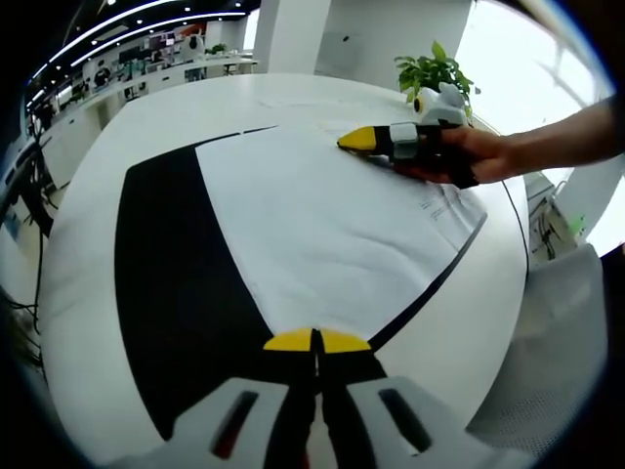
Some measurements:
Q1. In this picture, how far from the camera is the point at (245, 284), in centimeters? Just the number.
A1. 13.4

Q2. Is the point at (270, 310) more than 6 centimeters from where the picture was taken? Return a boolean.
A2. True

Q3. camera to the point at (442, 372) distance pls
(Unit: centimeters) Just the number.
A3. 11.1

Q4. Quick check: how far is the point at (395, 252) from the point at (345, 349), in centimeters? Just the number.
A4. 10.8

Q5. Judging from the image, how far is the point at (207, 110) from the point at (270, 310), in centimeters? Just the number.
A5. 42.5

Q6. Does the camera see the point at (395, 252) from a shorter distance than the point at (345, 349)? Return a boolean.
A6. False

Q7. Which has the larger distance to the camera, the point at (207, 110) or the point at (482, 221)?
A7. point at (207, 110)

